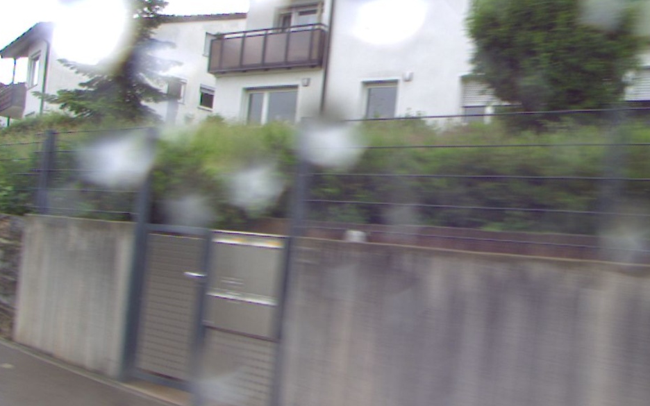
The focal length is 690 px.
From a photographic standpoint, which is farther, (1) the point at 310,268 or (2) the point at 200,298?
(2) the point at 200,298

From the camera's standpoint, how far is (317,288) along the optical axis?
527 cm

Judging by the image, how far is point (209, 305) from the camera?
604 centimetres

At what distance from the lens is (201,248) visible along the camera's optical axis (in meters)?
6.23

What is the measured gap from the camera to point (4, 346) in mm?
8088

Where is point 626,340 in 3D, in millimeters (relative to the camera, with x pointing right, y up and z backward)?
(1722, -750, -3683)

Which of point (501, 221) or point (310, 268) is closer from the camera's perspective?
point (310, 268)

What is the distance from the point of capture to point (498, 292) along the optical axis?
4258 millimetres

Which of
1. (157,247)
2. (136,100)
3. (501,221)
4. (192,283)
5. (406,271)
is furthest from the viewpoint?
(136,100)

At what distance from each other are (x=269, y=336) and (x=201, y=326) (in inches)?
36.4

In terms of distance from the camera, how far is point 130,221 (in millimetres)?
7434

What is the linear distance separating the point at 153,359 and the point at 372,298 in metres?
2.60

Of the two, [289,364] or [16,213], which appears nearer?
[289,364]

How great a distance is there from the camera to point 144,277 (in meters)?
6.67

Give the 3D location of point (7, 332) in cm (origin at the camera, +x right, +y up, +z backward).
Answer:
(-360, -146, -839)

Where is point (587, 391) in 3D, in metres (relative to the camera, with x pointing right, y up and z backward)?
(1.54, -1.06, -3.78)

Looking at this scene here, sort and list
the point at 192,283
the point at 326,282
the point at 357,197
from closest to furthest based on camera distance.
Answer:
the point at 326,282 → the point at 192,283 → the point at 357,197

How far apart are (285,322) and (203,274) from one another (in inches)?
44.2

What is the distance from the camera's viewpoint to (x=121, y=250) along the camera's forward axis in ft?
22.8

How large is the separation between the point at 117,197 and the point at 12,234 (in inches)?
101

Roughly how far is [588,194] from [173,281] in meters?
3.71

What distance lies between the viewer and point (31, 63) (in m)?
35.7

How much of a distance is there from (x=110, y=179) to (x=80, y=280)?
1066 mm
